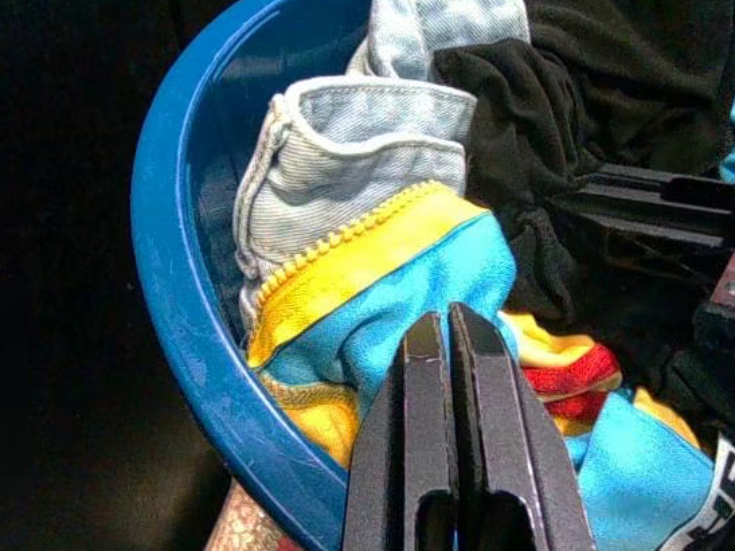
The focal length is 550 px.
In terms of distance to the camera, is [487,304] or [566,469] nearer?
[566,469]

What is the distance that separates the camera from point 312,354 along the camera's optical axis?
14.6cm

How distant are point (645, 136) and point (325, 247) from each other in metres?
0.151

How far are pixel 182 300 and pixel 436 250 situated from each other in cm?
6.6

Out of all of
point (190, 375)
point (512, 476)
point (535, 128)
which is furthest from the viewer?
point (535, 128)

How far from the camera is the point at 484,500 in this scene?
0.226 feet

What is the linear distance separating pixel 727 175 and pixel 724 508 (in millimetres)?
135

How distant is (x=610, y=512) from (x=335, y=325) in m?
0.091

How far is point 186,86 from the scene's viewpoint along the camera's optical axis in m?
0.161

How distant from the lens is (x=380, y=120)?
6.85 inches

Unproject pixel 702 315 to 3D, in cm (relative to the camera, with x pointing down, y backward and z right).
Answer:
(1.0, -14.2, 8.8)

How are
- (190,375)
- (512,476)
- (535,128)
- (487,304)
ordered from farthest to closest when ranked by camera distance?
(535,128) > (487,304) > (190,375) > (512,476)

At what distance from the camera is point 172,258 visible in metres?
0.126

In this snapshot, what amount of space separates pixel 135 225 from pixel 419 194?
0.079 metres

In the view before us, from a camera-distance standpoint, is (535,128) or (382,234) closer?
(382,234)

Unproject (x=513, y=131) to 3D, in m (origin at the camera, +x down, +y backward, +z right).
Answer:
(-0.051, -0.190, 0.051)

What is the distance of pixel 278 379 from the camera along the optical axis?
5.90 inches

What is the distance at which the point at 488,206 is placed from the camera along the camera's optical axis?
19.8cm

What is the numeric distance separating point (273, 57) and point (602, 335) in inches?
5.92

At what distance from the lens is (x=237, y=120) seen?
0.600 feet

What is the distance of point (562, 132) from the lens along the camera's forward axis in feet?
0.629

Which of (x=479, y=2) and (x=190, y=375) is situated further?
(x=479, y=2)

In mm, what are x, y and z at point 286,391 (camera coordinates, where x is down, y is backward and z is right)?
(31, -149, -22)
